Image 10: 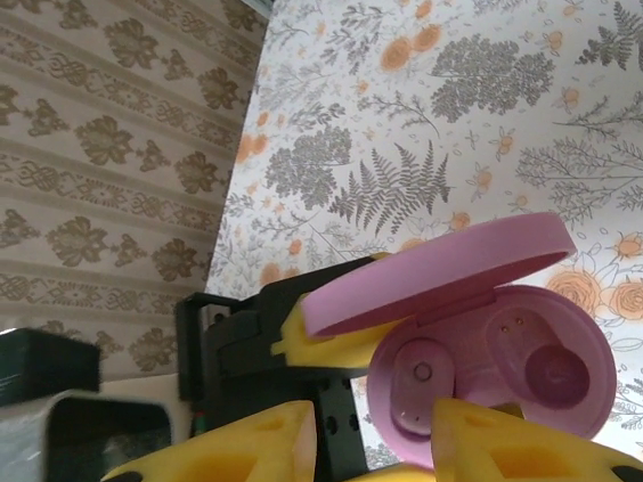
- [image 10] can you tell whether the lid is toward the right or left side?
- Right
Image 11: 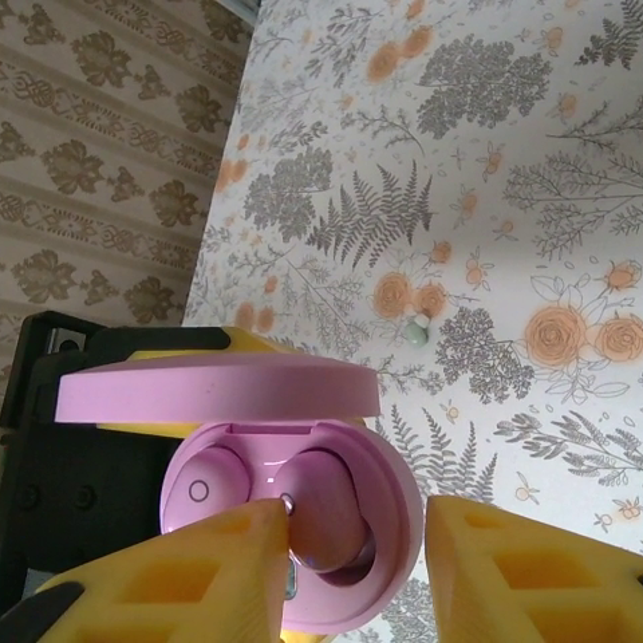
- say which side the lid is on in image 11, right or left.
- Left
